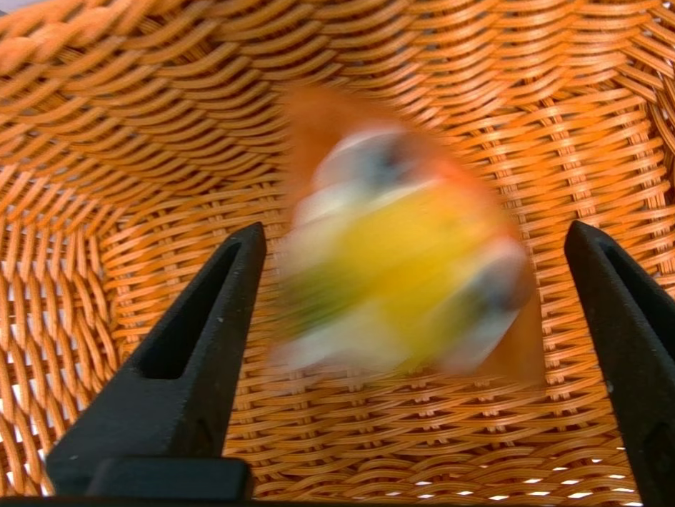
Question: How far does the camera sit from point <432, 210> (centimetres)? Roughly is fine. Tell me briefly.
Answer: Depth: 12 cm.

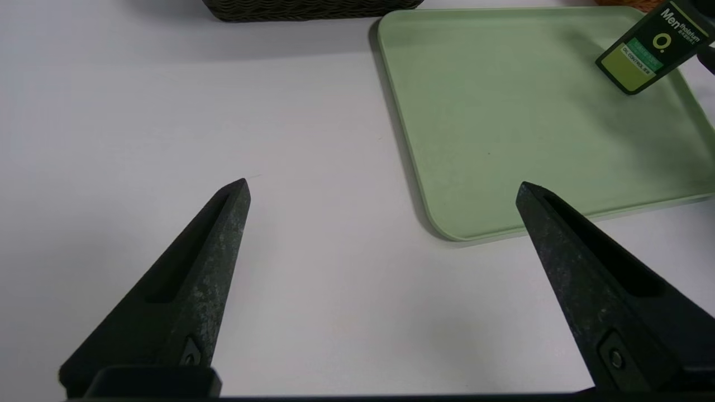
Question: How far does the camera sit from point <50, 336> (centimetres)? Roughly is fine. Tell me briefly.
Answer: Depth: 26 cm.

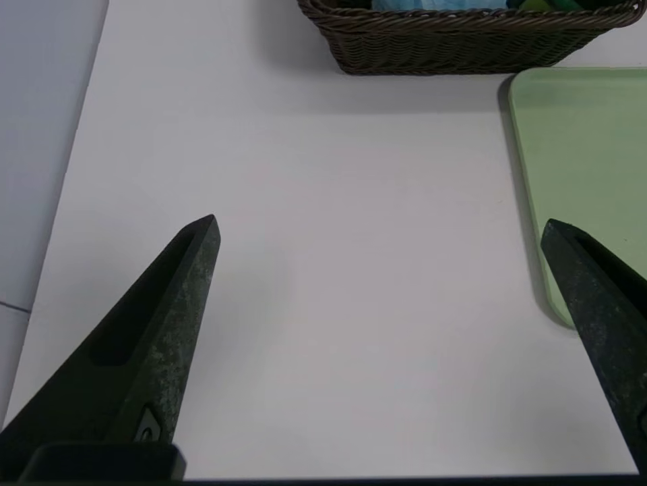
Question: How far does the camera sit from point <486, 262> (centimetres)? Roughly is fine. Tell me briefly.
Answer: Depth: 36 cm.

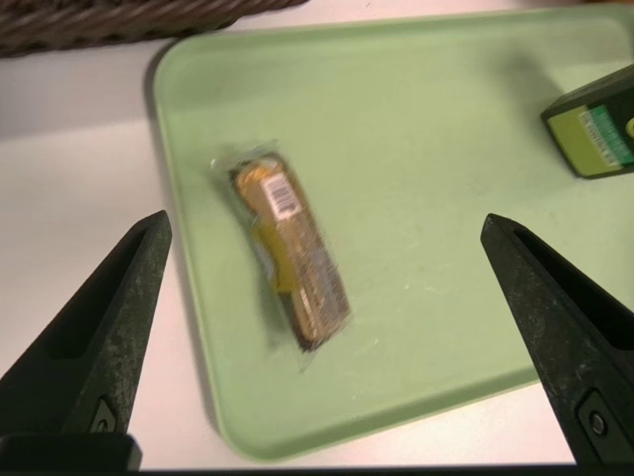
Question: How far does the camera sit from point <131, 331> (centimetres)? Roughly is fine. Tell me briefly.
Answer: Depth: 9 cm.

